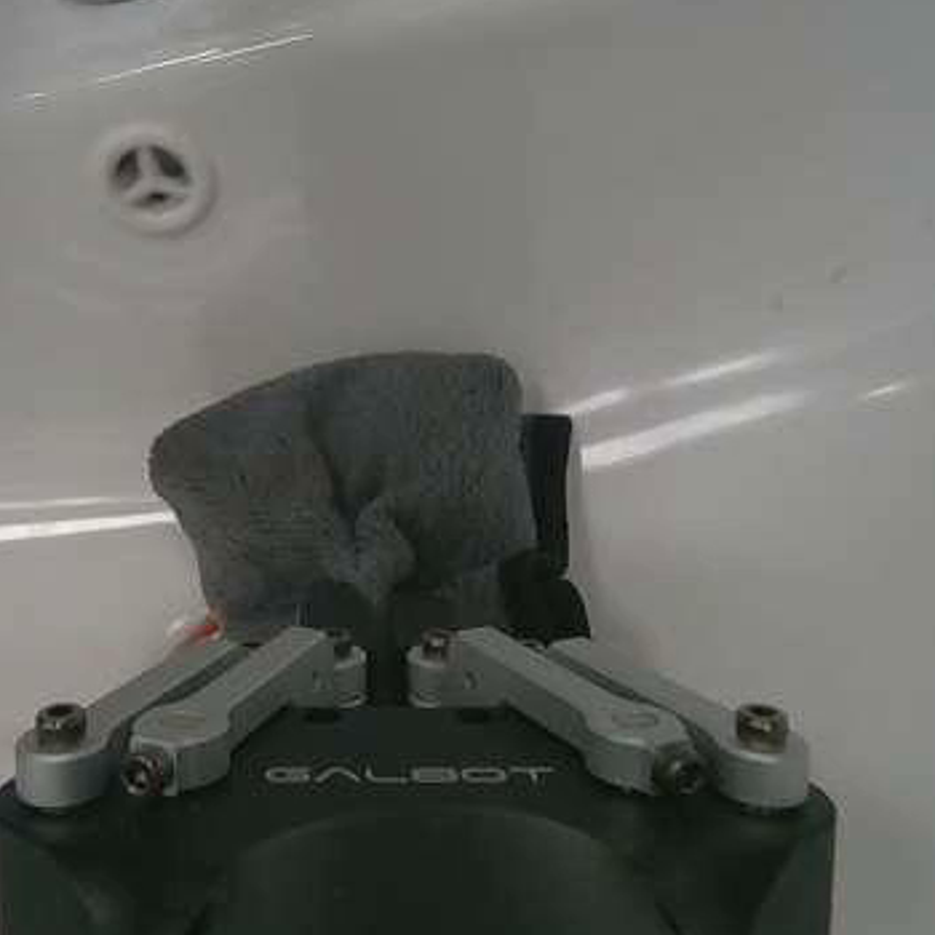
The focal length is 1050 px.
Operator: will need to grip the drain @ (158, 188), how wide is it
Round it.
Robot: 1 inch
